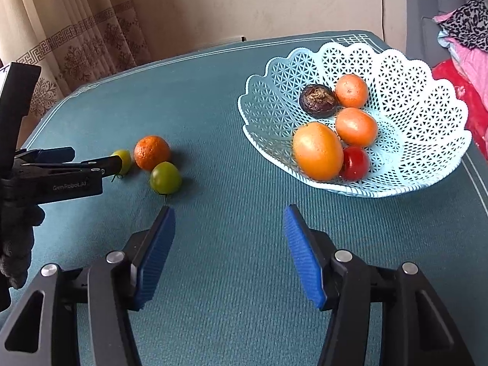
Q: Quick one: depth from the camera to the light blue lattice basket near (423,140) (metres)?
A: 0.170
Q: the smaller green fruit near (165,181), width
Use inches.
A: 1.2
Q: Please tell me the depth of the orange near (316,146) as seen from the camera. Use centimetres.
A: 15.7
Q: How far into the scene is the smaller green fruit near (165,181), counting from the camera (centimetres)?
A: 20.9
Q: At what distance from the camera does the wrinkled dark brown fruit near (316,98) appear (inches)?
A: 9.2
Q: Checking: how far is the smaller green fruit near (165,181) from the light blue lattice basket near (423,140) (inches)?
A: 9.8
